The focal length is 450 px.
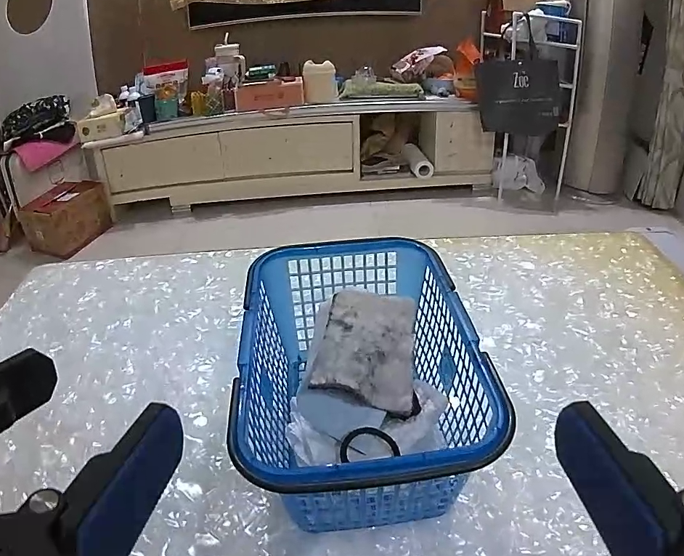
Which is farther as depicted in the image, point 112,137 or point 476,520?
point 112,137

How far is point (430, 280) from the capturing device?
16.49 inches

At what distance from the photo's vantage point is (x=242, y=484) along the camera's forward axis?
365 mm

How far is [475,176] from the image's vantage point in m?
1.885

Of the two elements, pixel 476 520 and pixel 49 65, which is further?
pixel 49 65

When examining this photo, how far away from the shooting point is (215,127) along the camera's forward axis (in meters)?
1.647

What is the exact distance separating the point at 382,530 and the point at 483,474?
0.106 metres

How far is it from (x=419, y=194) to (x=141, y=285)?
1467 millimetres

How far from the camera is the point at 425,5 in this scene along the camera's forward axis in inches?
67.65

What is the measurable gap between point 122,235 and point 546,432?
70.18 inches

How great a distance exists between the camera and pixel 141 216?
1.846 meters

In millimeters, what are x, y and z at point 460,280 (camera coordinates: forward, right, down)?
(613, 168, 4)

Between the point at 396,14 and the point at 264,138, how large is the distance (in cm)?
81.5

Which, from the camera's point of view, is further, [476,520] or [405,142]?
[405,142]

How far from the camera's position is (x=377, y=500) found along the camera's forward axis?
0.947ft

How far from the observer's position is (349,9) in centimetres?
169.1

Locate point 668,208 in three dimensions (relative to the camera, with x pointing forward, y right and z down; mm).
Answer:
(1750, 1609, -348)
